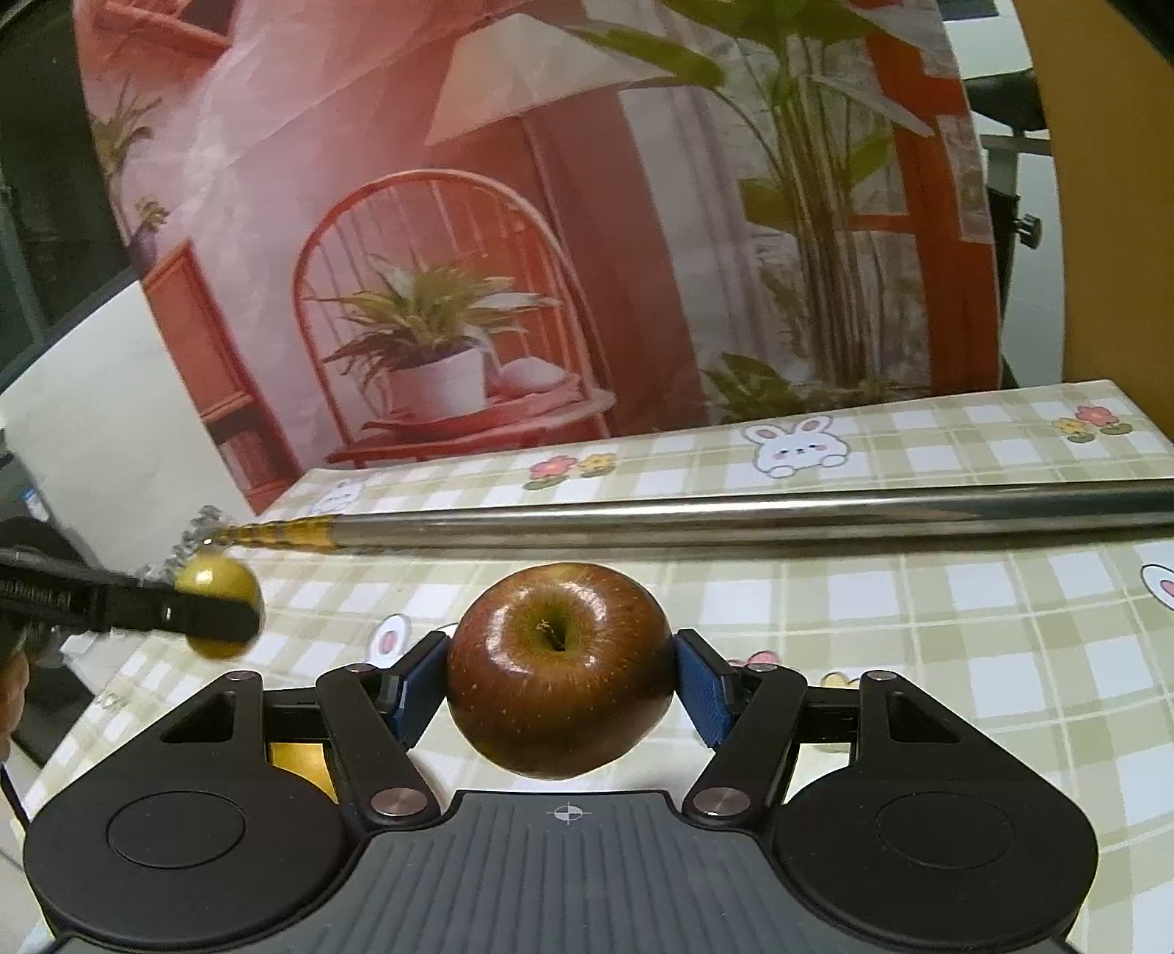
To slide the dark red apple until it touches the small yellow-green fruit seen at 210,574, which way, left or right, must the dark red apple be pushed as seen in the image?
Left
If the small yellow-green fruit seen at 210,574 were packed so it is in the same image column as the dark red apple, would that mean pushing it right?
Yes
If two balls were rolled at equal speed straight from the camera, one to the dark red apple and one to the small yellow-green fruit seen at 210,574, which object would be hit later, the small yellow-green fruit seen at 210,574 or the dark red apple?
The small yellow-green fruit
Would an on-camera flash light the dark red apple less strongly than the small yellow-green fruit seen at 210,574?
No
